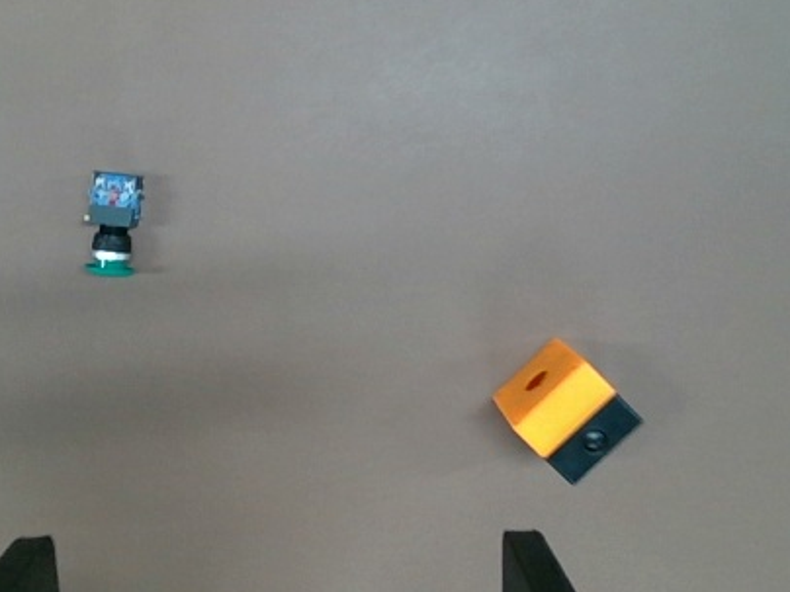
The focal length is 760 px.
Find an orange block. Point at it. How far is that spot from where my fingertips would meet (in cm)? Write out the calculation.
Where the fingertips would meet: pixel (281, 546), depth ~ 16.4 cm
Orange block: pixel (554, 393), depth ~ 54.3 cm
Ahead = object depth - fingertip depth = 54.3 - 16.4 = 37.9 cm
Right of the fingertips ~ 17.1 cm
Down from the fingertips ~ 2.9 cm
Straight-line distance = sqrt(ahead**2 + right**2 + down**2) = sqrt(37.9**2 + 17.1**2 + 2.9**2) = 41.7 cm
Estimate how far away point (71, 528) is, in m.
0.632
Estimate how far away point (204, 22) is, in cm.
56.6
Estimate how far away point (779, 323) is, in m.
0.608
